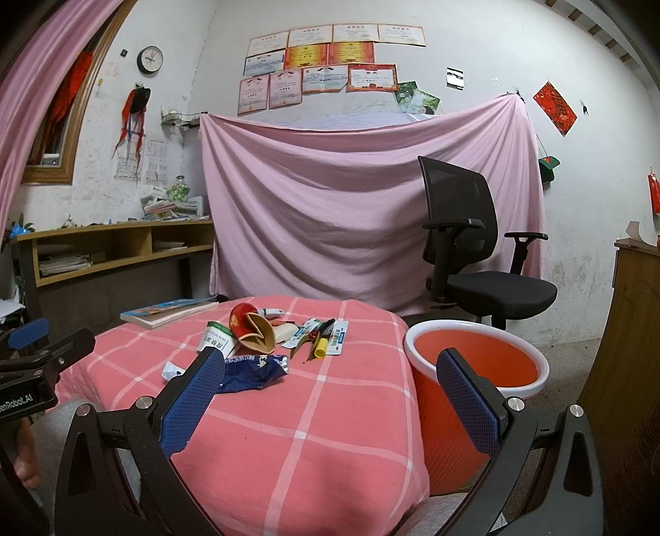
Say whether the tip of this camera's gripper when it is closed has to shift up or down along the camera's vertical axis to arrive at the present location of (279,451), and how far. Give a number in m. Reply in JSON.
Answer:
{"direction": "down", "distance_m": 0.108}

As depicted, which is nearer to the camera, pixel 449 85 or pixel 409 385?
pixel 409 385

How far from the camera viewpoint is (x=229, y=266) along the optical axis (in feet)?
4.099

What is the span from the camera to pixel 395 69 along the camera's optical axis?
103.9 cm

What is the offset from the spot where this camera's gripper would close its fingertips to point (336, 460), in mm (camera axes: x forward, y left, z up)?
(35, -6, -112)

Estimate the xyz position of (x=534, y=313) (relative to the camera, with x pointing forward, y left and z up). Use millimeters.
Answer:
(607, -667, -122)

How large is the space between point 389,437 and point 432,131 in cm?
132.4

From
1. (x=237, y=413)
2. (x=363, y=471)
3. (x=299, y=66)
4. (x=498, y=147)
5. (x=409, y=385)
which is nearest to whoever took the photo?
(x=363, y=471)

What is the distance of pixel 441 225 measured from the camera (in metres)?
0.747

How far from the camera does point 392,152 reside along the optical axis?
3.669 ft

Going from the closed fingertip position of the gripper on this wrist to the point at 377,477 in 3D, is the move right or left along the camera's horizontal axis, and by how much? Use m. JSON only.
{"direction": "right", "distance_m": 0.038}

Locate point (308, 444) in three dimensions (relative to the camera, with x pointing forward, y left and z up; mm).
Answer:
(180, 16, -143)

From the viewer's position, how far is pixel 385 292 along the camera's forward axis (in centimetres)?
121.7

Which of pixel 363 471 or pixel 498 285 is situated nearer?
pixel 363 471

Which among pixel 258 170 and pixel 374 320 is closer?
pixel 374 320

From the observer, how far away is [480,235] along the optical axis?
3.312ft

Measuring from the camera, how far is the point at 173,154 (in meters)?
1.261

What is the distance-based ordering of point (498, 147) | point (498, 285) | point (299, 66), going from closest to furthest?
point (498, 285) < point (498, 147) < point (299, 66)

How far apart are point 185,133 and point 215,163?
1.562 ft

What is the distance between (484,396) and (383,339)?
0.330 metres

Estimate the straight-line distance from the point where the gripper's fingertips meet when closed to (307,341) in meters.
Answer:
0.253

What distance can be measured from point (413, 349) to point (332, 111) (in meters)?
1.276

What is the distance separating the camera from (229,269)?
1.252 m

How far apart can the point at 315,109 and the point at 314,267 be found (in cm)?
87.2

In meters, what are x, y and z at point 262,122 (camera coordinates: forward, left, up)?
(1.224, 0.370, 0.873)

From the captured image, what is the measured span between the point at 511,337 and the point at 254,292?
113.6 cm

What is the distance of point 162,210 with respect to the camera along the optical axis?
1.043 metres
